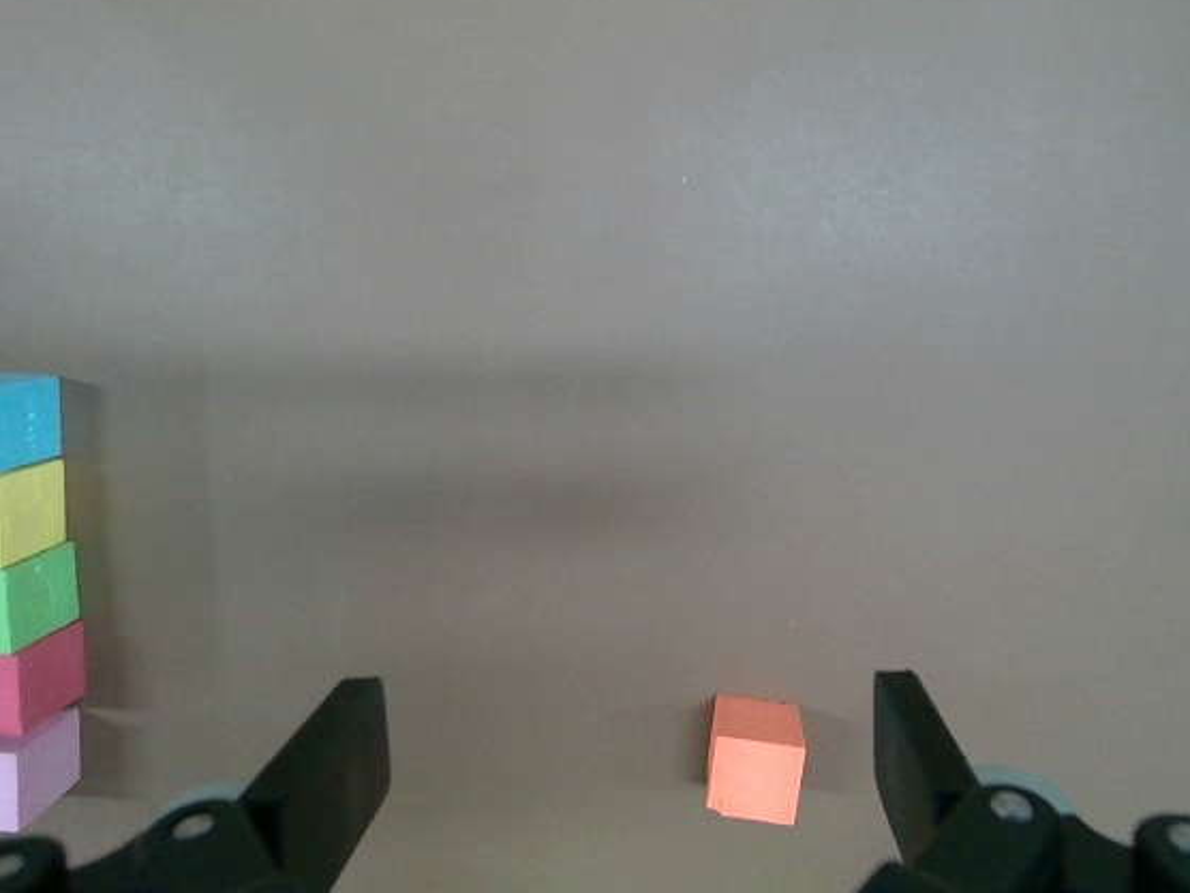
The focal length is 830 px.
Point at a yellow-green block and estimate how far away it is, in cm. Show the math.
Position in the image: (28, 491)
Endpoints: (32, 467), (32, 555)
Apparent span = 555 - 467 = 88 px
Actual span ≈ 6.3 cm
Depth = focal length · actual span / apparent span = 830 · 6.3 / 88 = 59.4 cm
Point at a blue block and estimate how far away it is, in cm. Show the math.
Position in the image: (28, 399)
Endpoints: (29, 375), (29, 463)
Apparent span = 463 - 375 = 88 px
Actual span ≈ 6.1 cm
Depth = focal length · actual span / apparent span = 830 · 6.1 / 88 = 57.5 cm
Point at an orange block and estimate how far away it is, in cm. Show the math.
Position in the image: (756, 759)
Endpoints: (747, 819), (764, 701)
Apparent span = √((764 - 747)² + (819 - 701)²) = 119 px
Actual span ≈ 7.9 cm
Depth = focal length · actual span / apparent span = 830 · 7.9 / 119 = 55.1 cm
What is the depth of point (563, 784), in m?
0.63
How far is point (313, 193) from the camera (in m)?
0.57
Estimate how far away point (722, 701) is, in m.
0.61
